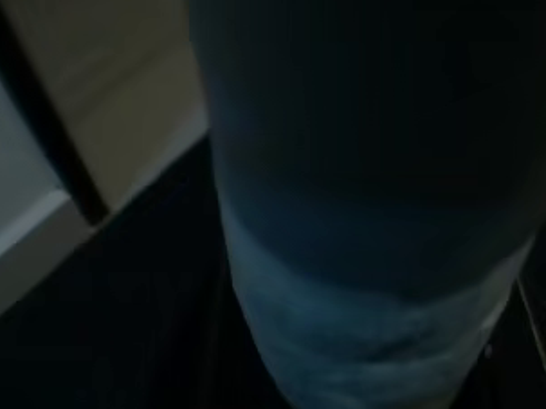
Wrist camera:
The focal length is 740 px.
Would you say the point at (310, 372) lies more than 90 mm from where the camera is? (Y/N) N
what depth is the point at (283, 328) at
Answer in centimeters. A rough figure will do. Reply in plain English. The z-distance from the camera to the point at (283, 328) is 7 cm.
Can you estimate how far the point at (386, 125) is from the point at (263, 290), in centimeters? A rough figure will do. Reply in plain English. The point at (263, 290) and the point at (386, 125) sit about 2 cm from each other.
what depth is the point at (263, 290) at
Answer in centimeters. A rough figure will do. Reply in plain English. The distance between the lens and the point at (263, 290) is 7 cm.
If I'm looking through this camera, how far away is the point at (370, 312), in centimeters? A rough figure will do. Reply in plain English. The estimated depth of the point at (370, 312) from the camera is 7 cm.
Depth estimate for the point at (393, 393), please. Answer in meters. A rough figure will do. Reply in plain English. The estimated depth of the point at (393, 393) from the camera is 0.07 m.
